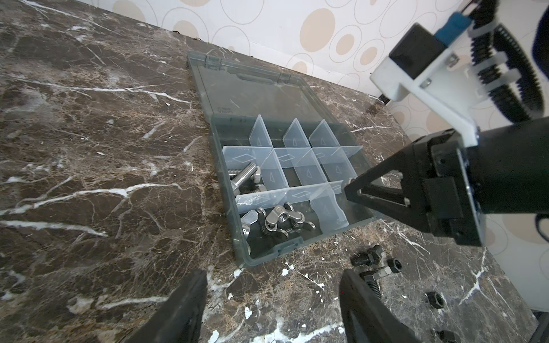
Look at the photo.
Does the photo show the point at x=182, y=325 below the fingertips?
Yes
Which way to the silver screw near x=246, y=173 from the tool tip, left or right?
Left
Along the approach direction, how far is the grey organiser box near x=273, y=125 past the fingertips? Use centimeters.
27.4 cm
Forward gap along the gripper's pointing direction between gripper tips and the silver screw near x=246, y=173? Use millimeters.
177 mm
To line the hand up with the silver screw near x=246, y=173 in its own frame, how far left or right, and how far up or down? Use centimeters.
Left by 3.5 cm, then down by 3.7 cm
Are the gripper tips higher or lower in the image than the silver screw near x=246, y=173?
Lower
